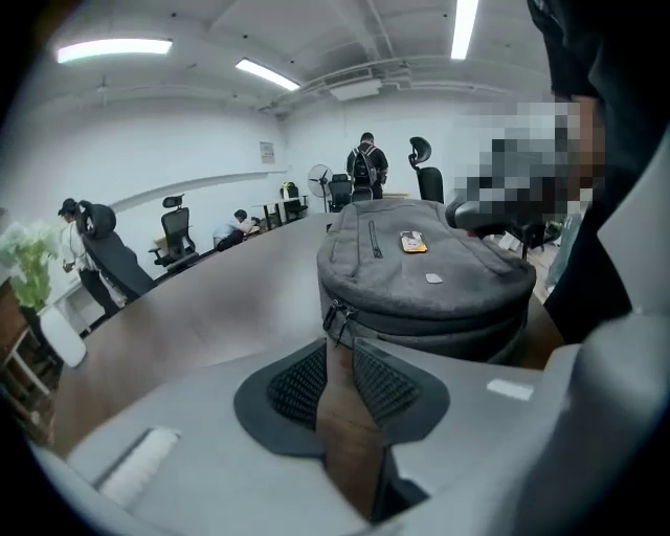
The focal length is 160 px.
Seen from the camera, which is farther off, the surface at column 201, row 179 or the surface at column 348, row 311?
The surface at column 201, row 179
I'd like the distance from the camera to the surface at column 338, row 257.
24 centimeters
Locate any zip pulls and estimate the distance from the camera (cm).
column 330, row 317, 16 centimeters
